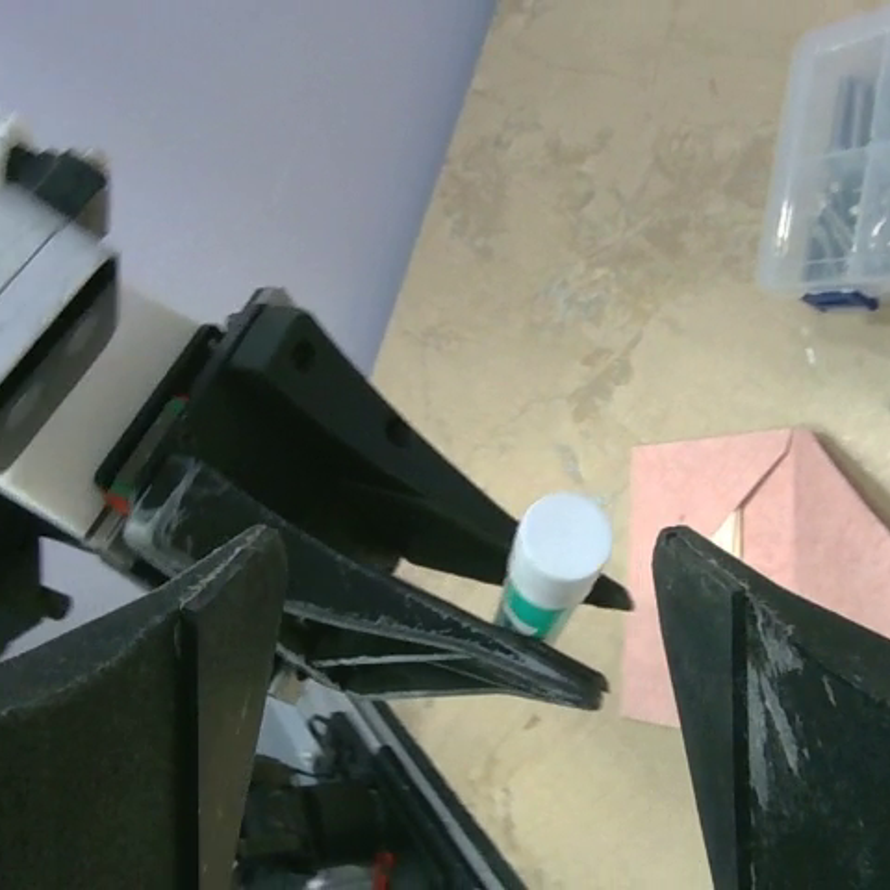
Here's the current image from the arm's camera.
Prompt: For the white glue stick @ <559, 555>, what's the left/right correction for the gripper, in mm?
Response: right: 19 millimeters

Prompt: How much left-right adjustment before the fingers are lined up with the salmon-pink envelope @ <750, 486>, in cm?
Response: right: 15.0 centimeters

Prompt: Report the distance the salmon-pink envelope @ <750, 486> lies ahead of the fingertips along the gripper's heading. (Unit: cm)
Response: 20.5 centimeters

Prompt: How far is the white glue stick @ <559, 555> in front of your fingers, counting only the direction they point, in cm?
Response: 1.7 centimeters

